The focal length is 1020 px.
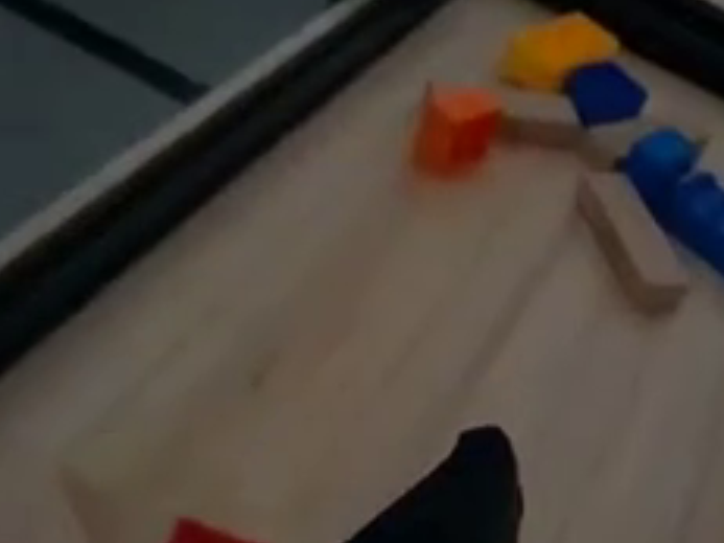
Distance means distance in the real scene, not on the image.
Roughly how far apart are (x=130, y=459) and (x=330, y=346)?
0.279 feet

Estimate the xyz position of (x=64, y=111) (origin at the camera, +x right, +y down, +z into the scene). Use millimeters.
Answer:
(-464, -254, 1754)

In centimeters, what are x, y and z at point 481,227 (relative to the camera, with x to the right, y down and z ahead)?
(5.4, -2.0, 45.4)

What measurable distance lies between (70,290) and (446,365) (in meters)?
0.135

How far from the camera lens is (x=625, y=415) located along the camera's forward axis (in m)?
0.392

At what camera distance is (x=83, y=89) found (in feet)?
5.936

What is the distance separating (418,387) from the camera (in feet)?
1.252

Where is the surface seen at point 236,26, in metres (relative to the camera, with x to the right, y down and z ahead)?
(-0.229, -0.468, 2.048)

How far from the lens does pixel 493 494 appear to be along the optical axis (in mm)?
86

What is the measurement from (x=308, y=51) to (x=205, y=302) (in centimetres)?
16.3

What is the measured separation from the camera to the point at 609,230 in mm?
458

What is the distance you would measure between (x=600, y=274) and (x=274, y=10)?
1.766 metres

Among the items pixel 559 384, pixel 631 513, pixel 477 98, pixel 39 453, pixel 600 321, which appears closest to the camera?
pixel 39 453

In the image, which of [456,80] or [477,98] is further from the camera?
[456,80]

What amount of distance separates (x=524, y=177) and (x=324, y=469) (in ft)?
0.663

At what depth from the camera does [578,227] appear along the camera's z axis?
18.50 inches

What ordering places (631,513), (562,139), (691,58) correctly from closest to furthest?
(631,513) < (562,139) < (691,58)

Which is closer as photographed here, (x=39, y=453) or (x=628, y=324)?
(x=39, y=453)

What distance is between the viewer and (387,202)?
453 millimetres

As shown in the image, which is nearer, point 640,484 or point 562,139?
point 640,484

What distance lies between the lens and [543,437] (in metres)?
0.375

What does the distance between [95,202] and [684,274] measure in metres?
0.243

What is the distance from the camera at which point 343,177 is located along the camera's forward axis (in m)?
0.459
